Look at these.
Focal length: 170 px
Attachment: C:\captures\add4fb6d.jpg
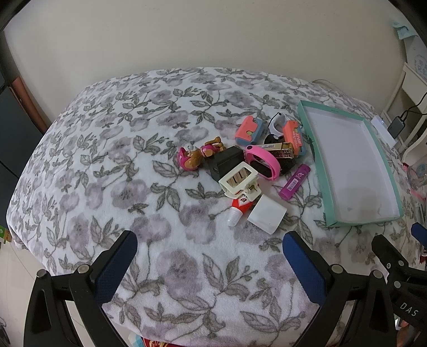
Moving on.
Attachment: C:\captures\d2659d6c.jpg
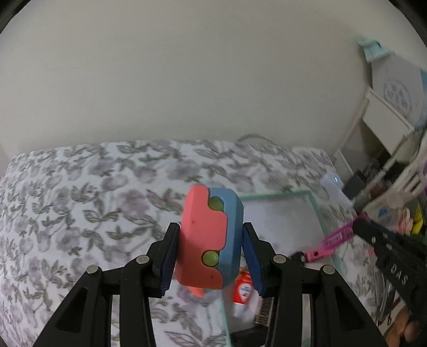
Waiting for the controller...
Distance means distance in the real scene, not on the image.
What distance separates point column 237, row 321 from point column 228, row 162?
~0.337 metres
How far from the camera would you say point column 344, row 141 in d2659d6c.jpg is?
~0.496 metres
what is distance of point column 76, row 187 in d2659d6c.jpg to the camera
~0.317 metres
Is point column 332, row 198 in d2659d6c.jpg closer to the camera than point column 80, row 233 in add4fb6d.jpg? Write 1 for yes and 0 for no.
0
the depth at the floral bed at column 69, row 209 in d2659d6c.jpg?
~0.279 metres
